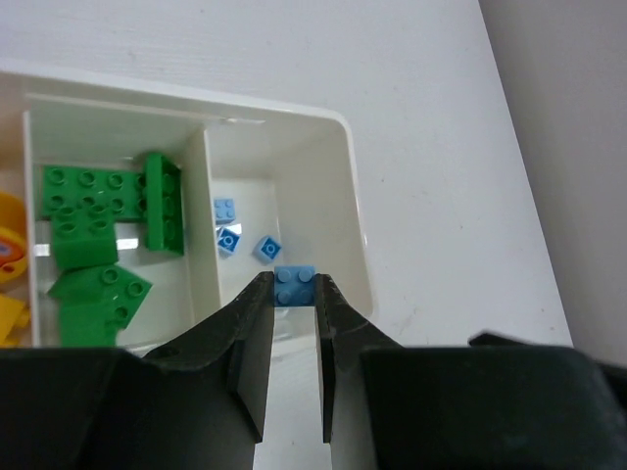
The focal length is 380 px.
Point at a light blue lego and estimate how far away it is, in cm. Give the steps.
Location: (295, 281)
Edges: (293, 266), (293, 305)
Span in the image = 305 - 266 = 39 px
True span ≈ 1.5 cm
Depth = focal length * true span / span in the image = 380 * 1.5 / 39 = 14.6 cm
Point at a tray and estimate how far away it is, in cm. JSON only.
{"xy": [354, 211], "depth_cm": 24.5}
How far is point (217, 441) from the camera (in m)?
0.063
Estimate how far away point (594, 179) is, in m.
0.511
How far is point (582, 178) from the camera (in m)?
0.523
